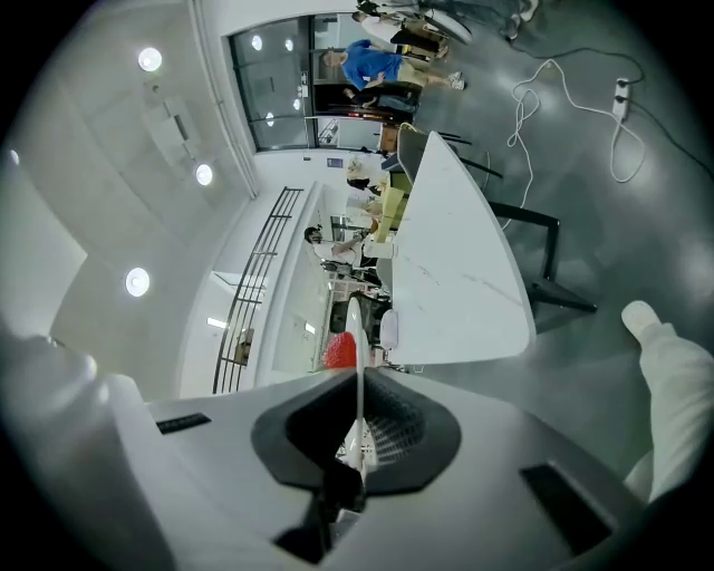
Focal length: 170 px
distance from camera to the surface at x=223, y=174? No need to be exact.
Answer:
3.8 m.
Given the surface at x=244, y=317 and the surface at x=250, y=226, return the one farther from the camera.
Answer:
The surface at x=250, y=226.
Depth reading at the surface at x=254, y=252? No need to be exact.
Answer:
4.2 m.
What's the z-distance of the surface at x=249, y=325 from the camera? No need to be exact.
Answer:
3.6 m.
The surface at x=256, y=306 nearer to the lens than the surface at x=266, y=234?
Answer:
Yes.
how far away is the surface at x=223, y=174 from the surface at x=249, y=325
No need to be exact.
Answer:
4.7 m.
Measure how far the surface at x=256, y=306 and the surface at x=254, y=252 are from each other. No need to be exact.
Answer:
1.6 m.
